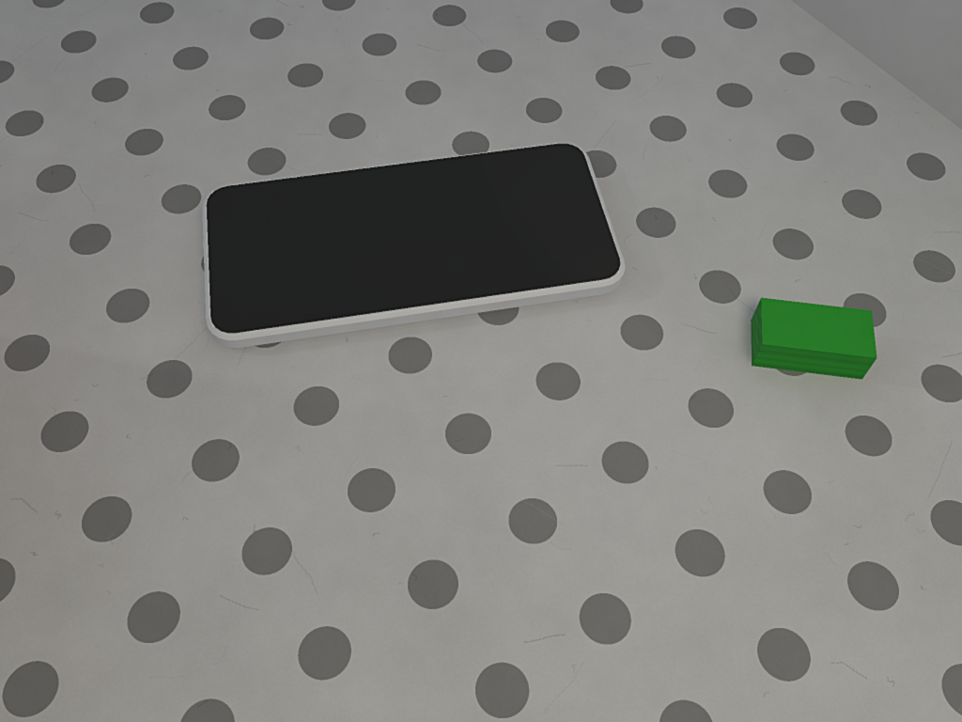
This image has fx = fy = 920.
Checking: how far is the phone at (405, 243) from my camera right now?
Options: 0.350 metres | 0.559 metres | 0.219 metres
0.350 metres
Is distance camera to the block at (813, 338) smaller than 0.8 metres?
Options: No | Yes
Yes
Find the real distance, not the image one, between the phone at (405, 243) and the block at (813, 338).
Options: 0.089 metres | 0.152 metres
0.152 metres
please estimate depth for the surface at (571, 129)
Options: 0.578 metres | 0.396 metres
0.396 metres
